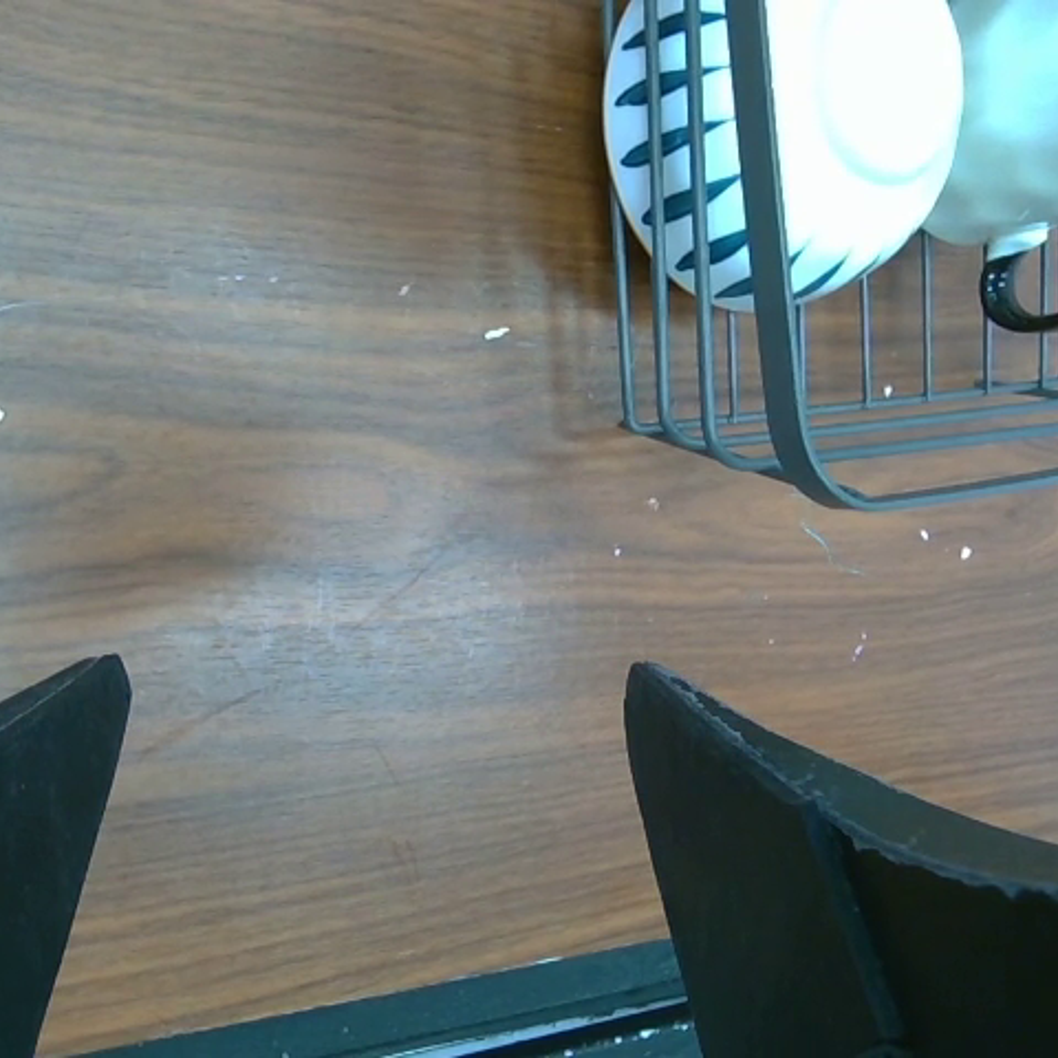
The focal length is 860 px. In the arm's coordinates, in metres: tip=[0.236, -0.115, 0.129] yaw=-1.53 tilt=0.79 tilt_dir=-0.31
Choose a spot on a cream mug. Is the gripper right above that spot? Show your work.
Cream mug: at (1030, 170)
Where the gripper would land: (256, 572)
Error right in the picture ≈ 0.221 m
Error up in the picture ≈ 0.122 m
Picture right, in the arm's axes = (cos(yaw), sin(yaw)) = (cos(-1.53), sin(-1.53)) = (0.041, -0.999)
Picture up, in the arm's axes = (-sin(yaw), cos(yaw)) = (0.999, 0.041)
Move = error right × picture right + error up × picture up = 0.221 × (0.041, -0.999) + 0.122 × (0.999, 0.041) = (0.131, -0.216) m
Goal = tip + move = (0.236, -0.115) + (0.131, -0.216) = (0.367, -0.331) m
Distance to move = √(0.131² + (-0.216)²) = 0.253 m
Lined up (within 0.02 m)? 0.253 ≥ 0.02, so no
